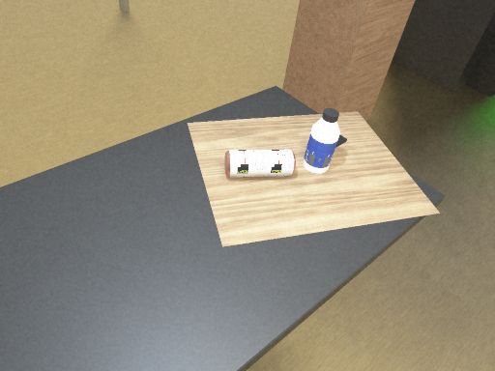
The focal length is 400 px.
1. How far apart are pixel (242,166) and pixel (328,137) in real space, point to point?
17.4 cm
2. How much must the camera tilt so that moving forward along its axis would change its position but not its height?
43 deg
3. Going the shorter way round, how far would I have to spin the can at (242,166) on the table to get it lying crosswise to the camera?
9 deg
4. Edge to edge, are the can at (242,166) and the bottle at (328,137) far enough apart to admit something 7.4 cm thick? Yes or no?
no
